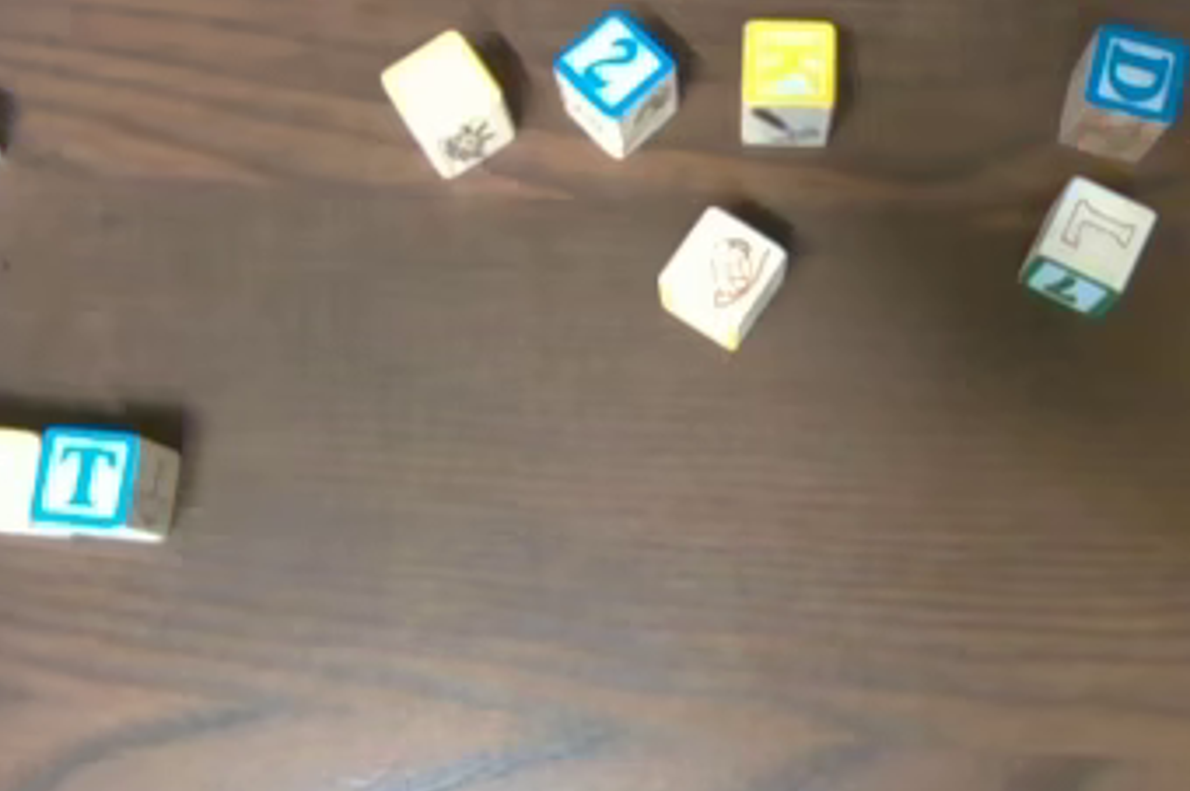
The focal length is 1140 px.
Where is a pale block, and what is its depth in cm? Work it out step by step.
Location: (722, 278)
Edges: (692, 322), (754, 229)
Span in the image = √((754 − 692)² + (322 − 229)²) = 112 px
Real span ≈ 3.6 cm
Depth = focal length × real span ÷ span in the image = 1140 × 3.6 ÷ 112 = 36.6 cm
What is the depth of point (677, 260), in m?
0.362
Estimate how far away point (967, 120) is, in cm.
40.4
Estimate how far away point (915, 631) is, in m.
0.375
